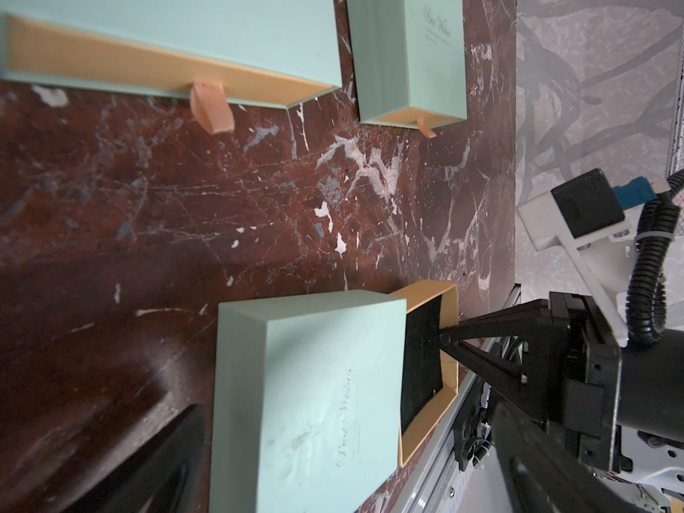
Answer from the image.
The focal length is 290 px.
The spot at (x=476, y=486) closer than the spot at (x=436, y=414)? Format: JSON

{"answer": false}

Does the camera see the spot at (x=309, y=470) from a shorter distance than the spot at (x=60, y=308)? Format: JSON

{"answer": false}

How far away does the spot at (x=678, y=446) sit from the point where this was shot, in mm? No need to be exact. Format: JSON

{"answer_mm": 271}

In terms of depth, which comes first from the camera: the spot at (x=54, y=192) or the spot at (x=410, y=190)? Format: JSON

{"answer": "spot at (x=54, y=192)"}

